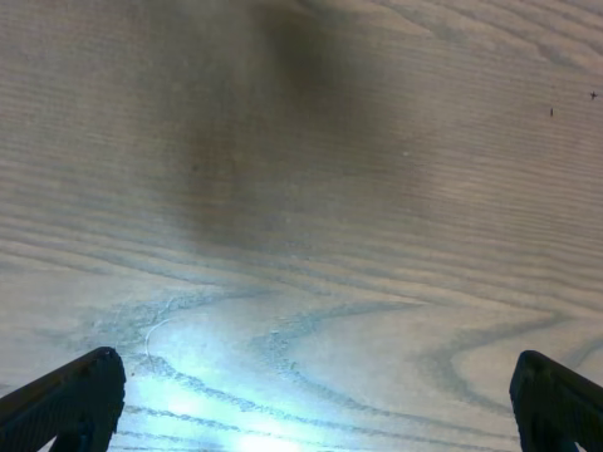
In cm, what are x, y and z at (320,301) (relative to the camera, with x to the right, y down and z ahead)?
(1.2, 4.8, 25.7)

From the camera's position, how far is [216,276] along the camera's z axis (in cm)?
24.8

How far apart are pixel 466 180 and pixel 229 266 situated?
16.8 cm

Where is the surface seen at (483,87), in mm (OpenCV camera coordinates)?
(126, -96, 278)

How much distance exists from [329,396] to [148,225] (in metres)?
0.153

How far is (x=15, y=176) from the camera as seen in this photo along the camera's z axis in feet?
0.768

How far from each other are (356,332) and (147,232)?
0.142 m

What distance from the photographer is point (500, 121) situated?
279 mm

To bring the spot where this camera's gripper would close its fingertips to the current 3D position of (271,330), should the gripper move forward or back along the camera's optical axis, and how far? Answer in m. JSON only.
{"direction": "forward", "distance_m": 0.157}

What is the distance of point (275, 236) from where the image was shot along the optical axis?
0.254 metres

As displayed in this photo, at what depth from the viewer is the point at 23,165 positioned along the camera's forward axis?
23.5 cm

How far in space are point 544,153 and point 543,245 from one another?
65 millimetres

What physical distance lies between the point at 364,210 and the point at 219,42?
0.139 meters

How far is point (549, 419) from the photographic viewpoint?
78mm

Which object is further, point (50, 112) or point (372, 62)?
point (372, 62)

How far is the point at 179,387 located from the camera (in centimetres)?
24.3

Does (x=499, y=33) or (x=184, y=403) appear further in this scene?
(x=499, y=33)

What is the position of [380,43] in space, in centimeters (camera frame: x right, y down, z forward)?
(5.2, -12.1, 26.8)

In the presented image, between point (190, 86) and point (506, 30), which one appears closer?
point (190, 86)

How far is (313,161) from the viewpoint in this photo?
0.850 ft

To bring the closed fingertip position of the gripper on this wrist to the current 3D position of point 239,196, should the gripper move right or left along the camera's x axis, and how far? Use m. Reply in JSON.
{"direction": "left", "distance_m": 0.040}

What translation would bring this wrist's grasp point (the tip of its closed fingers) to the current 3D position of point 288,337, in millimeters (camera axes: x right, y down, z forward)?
(-10, 35, 159)

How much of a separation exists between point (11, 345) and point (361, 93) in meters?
0.256

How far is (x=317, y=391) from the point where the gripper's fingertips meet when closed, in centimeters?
17.5

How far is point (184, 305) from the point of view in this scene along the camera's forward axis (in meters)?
0.245
